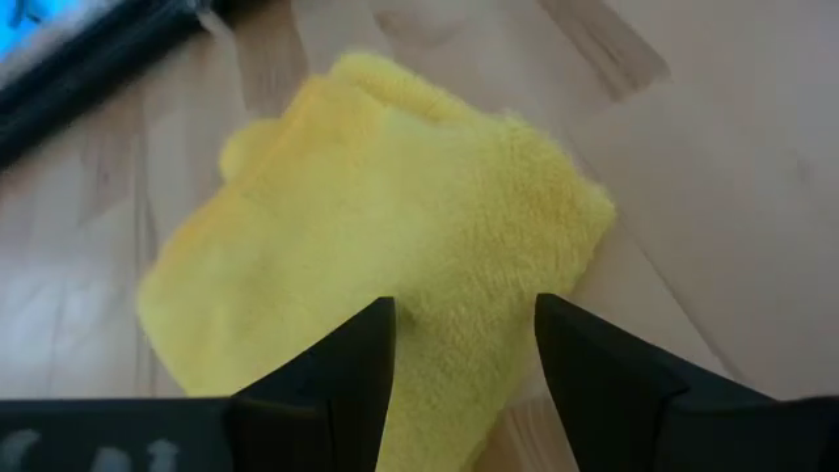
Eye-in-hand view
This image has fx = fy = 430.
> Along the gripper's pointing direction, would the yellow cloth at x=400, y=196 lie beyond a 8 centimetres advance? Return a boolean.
False
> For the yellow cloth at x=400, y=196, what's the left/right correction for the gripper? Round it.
2 centimetres to the left.
